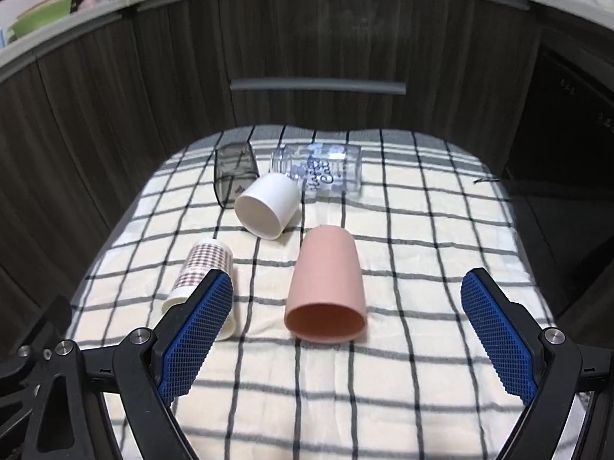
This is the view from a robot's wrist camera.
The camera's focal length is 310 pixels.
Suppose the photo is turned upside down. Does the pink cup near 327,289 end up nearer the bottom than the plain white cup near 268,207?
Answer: no
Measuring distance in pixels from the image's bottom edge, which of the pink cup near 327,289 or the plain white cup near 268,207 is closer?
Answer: the pink cup
